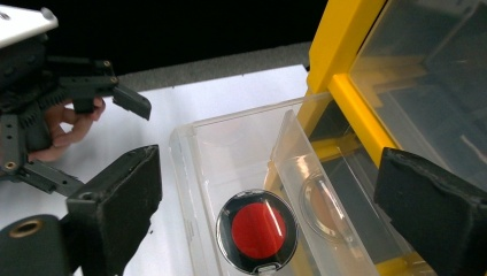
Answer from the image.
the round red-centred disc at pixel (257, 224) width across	4.1cm
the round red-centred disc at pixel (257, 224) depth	19.0cm
